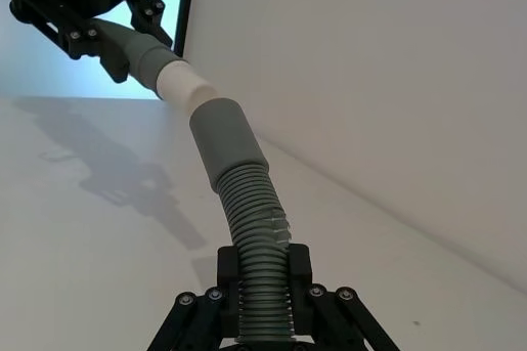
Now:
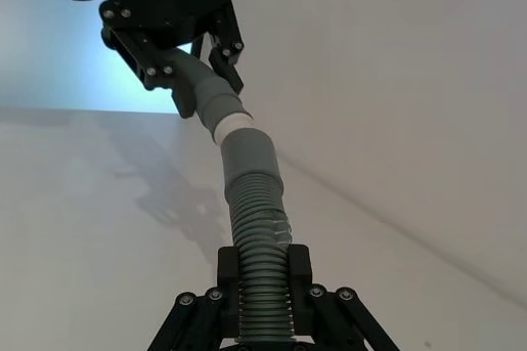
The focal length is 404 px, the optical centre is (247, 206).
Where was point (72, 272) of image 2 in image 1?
[54, 265]
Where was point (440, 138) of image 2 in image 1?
[422, 116]
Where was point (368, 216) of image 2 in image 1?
[353, 196]
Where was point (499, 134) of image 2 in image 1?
[480, 110]
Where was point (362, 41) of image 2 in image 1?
[342, 19]
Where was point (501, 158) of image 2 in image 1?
[482, 133]
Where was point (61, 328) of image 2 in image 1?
[46, 323]
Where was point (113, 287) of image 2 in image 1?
[97, 278]
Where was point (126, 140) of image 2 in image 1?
[104, 128]
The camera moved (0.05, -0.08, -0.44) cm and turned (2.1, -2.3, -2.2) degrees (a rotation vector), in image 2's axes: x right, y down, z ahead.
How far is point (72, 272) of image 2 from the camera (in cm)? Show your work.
In image 1: (54, 265)
Lens distortion: small
Without the rotation = (54, 265) rotated by (-2.1, 2.3, 2.2) degrees = (70, 272)
Disparity in x = 70 − 72 = -2 px, too small to triangulate
Depth by eye ≈ 29.9 cm
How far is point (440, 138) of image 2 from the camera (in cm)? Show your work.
In image 1: (422, 116)
Lens distortion: small
Without the rotation = (422, 116) rotated by (-2.1, 2.3, 2.2) degrees = (443, 137)
Disparity in x = 443 − 440 = 3 px, too small to triangulate
Depth by eye ≈ 42.3 cm
